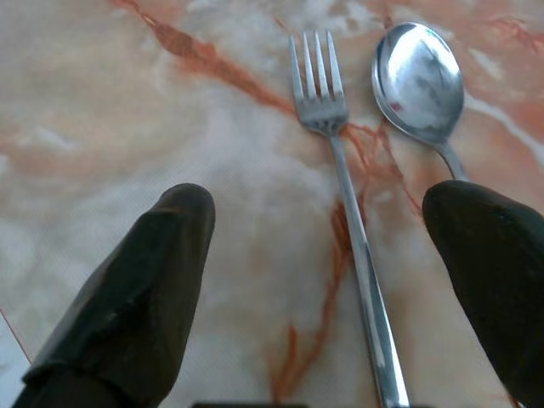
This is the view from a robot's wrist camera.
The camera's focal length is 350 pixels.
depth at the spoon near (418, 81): 0.151 m
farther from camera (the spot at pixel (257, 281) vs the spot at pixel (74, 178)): The spot at pixel (74, 178)
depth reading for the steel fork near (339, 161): 0.147 m
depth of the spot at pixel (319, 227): 0.137 m
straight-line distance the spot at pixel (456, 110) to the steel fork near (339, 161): 0.059 m
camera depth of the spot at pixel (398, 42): 0.153 m
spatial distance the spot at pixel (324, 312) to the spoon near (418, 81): 0.107 m
